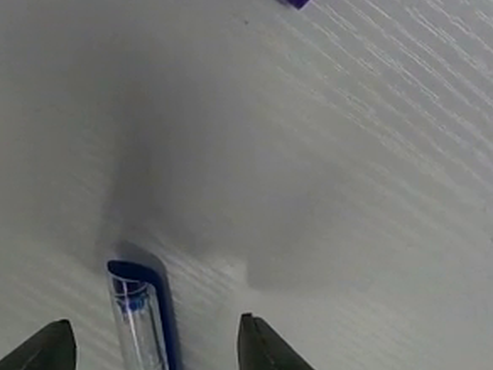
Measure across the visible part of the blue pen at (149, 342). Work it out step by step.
Real size ≈ 1.5 cm
Opposite edges: (121, 347), (174, 338)
Apparent size = sqrt((174 - 121)^2 + (347 - 338)^2) = 54 px
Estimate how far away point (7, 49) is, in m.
0.143
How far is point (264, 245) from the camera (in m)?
0.157
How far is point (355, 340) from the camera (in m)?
0.166
